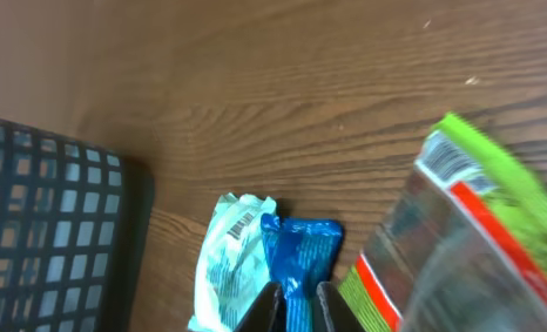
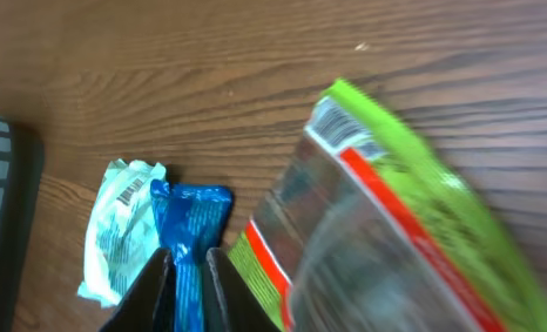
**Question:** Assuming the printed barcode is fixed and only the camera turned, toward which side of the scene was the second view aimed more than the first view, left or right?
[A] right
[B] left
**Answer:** [A] right

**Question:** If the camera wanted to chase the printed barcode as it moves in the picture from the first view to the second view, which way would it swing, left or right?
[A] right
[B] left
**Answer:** [B] left

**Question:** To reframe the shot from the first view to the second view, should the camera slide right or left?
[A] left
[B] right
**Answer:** [B] right

